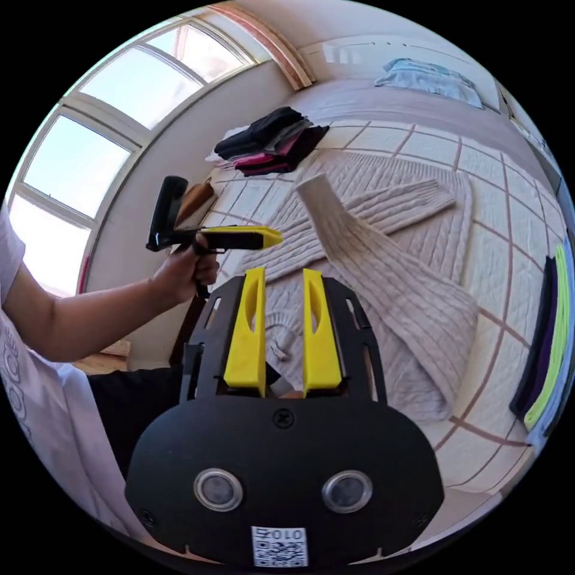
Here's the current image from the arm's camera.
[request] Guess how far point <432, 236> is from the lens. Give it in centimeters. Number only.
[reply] 23.8
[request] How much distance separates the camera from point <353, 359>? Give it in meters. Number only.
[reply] 0.067
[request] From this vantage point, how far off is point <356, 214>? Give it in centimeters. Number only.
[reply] 31.4
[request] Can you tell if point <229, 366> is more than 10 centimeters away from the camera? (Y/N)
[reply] N
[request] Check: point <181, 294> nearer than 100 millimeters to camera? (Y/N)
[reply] N
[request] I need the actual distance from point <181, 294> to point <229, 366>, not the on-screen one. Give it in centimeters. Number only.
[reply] 23.4
